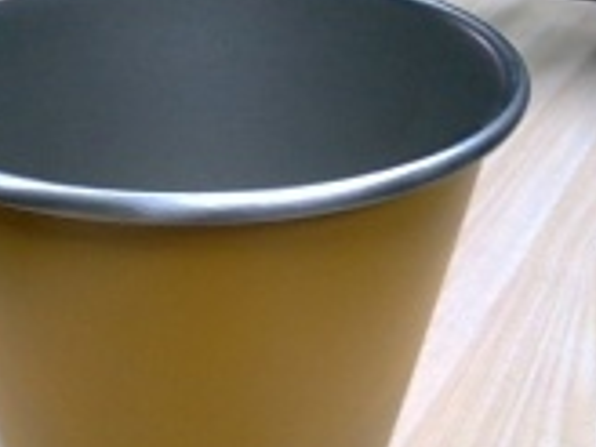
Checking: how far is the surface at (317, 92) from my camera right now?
14.4 cm

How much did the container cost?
Can't tell from the photo

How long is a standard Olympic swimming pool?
An Olympic swimming pool is 50 metres long.

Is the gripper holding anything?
No gripper is visible

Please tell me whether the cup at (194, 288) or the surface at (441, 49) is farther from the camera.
the surface at (441, 49)

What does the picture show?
A close-up of a mustard-yellow, cup-like container with a shiny silver rim and a dark grey inside, on a light wood-grain surface.

